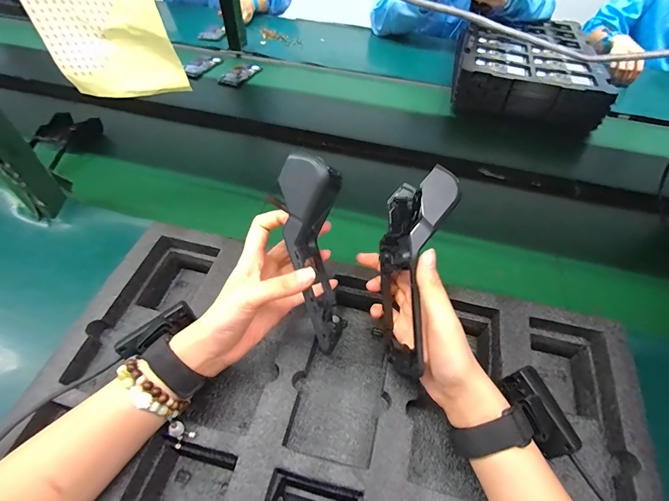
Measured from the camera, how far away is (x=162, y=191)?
65.0cm

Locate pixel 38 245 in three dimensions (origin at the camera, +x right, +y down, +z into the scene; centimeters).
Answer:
(-45.2, -0.9, 56.2)

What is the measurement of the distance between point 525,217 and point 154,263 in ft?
2.124

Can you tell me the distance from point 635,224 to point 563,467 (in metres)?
0.517

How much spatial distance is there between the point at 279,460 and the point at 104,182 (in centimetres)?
56.6

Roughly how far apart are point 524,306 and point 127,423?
1.352 feet

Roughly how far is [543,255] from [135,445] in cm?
57.7

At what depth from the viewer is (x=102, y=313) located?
0.403 metres

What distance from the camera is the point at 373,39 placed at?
1118 mm

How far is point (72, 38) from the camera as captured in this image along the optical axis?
0.356 metres

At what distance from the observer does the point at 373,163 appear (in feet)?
2.398

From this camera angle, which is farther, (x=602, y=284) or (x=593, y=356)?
(x=602, y=284)

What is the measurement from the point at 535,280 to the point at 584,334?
0.119 meters

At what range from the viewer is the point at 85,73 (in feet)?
1.237

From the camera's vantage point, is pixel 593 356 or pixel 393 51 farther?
pixel 393 51

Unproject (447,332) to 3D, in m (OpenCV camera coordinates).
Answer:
(0.090, 0.064, 0.272)

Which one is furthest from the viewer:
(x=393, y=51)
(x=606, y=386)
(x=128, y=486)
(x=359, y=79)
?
(x=393, y=51)

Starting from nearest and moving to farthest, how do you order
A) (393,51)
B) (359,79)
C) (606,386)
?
(606,386), (359,79), (393,51)

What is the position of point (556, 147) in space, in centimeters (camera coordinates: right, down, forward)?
(52.9, -24.6, 80.3)

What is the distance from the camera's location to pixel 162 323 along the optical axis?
334 millimetres

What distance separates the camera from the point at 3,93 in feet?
2.806

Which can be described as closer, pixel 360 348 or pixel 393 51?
pixel 360 348

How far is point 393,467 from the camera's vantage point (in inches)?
12.30
